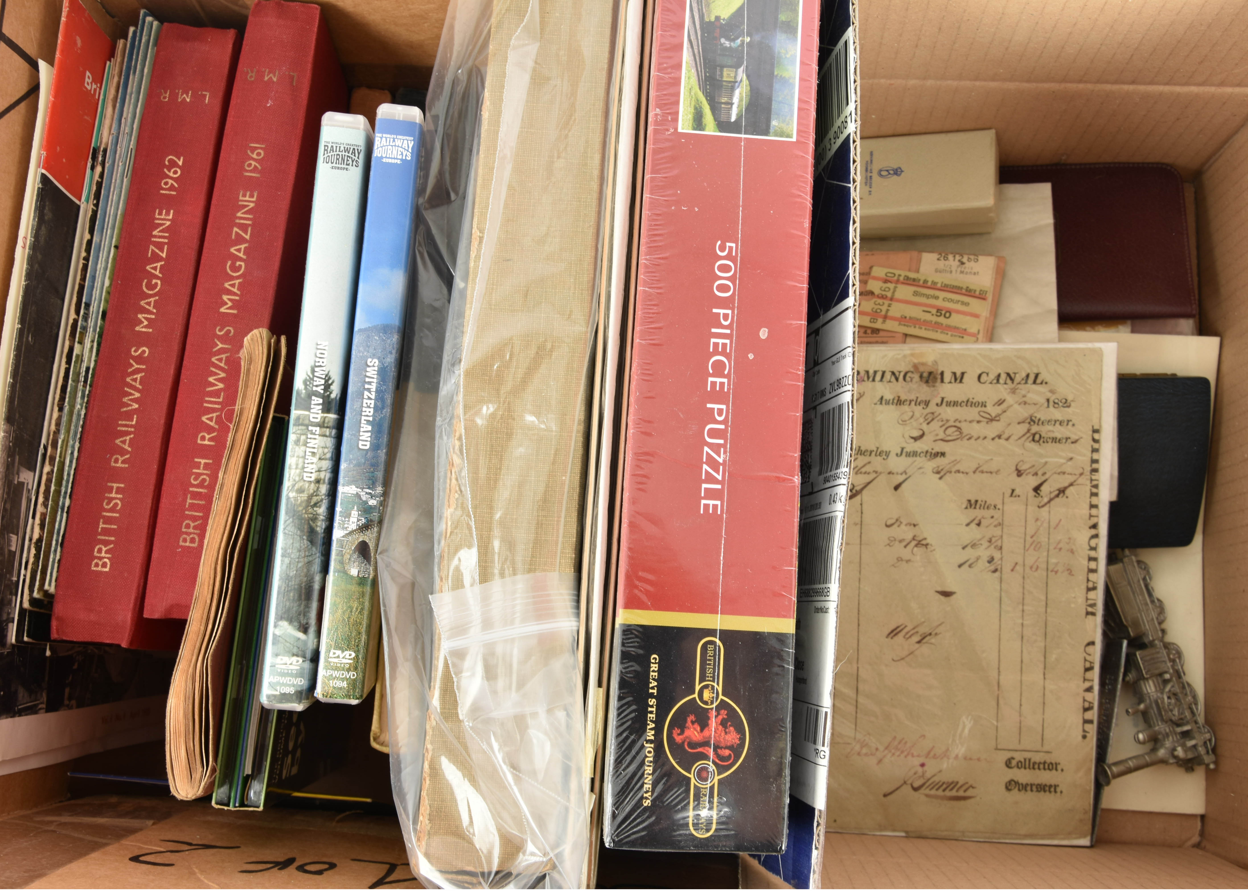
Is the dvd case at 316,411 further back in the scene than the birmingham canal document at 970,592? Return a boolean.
False

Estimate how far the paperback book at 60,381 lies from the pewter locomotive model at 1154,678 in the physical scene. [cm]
~45.6 cm

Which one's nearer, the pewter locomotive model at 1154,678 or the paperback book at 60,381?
Looks like the paperback book.

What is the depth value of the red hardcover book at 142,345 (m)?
About 0.323 m.

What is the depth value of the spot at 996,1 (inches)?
14.1 in, roughly.

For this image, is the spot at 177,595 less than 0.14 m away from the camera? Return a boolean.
False

